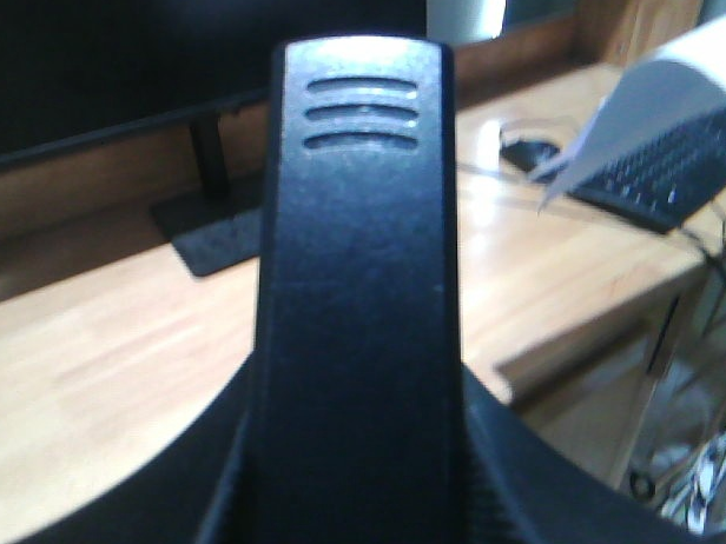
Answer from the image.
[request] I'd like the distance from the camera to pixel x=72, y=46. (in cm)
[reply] 51.9 centimetres.
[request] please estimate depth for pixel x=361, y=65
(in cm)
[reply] 10.3 centimetres.
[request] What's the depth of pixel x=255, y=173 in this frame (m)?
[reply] 0.776 metres.
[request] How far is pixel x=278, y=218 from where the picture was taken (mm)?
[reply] 95 millimetres.
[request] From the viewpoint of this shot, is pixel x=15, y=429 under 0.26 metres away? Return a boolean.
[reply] False
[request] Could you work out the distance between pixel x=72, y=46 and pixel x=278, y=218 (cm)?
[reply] 53.0 centimetres.
